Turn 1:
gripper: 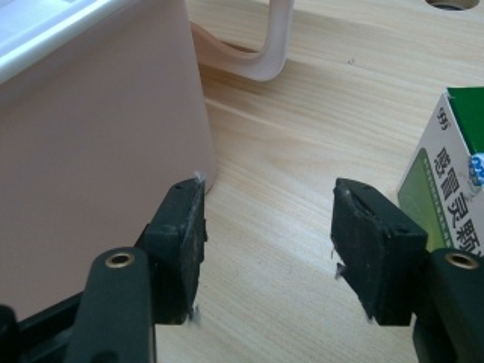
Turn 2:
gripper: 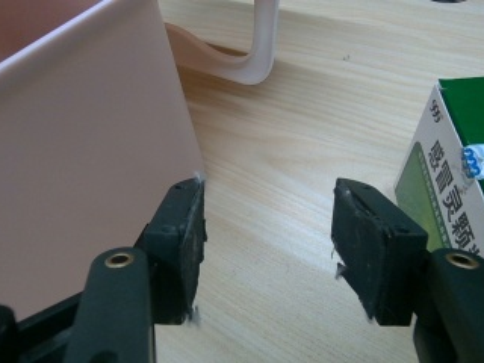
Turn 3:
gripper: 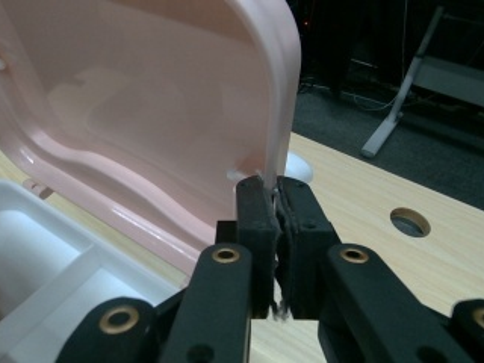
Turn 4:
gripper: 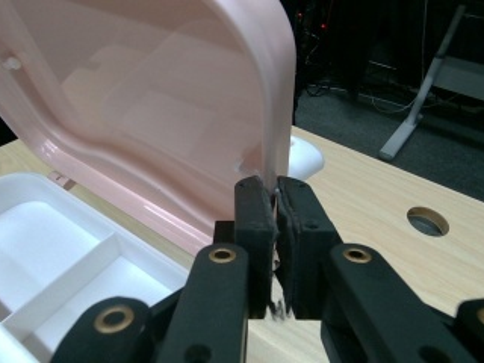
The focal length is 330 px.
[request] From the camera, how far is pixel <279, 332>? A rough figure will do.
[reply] 297 millimetres
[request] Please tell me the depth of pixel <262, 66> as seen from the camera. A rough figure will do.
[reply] 83 millimetres
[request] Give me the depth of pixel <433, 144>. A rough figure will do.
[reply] 1614 millimetres
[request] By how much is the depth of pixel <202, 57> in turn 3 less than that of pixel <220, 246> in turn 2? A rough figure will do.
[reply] 55 millimetres
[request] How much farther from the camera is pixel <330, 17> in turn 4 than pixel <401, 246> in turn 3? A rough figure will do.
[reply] 1467 millimetres
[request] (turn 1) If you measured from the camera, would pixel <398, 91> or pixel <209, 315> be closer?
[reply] pixel <209, 315>
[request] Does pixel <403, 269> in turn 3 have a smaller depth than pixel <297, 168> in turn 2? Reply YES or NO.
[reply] NO
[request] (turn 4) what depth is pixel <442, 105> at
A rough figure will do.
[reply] 1828 millimetres
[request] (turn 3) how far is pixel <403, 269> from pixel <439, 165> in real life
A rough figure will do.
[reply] 1389 millimetres
